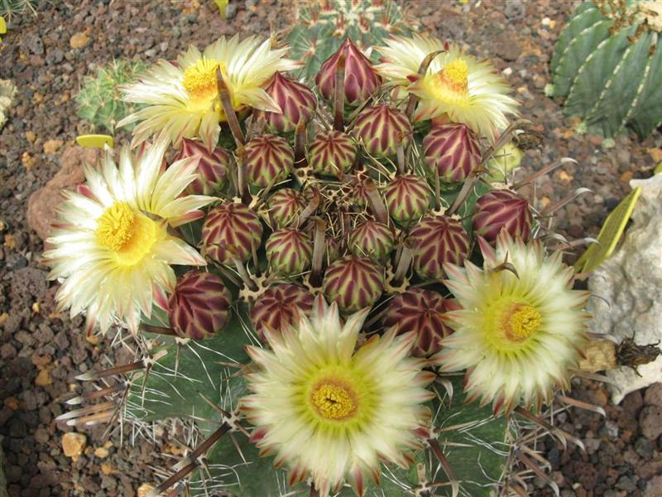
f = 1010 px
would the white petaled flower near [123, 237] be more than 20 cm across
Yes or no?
No
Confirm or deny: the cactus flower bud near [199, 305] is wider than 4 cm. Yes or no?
No
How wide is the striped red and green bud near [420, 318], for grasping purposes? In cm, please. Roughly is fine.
2 cm
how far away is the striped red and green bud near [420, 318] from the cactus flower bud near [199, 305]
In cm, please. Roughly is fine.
7 cm
